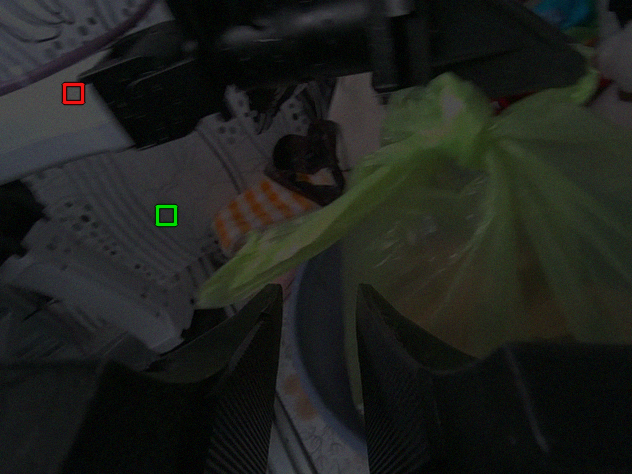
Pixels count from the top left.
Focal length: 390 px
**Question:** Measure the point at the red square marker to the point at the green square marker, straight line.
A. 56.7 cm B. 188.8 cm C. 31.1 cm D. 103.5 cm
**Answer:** A.

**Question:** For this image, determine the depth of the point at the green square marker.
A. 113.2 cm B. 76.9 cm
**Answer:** B.

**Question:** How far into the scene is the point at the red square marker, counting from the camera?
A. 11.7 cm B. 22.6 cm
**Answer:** B.

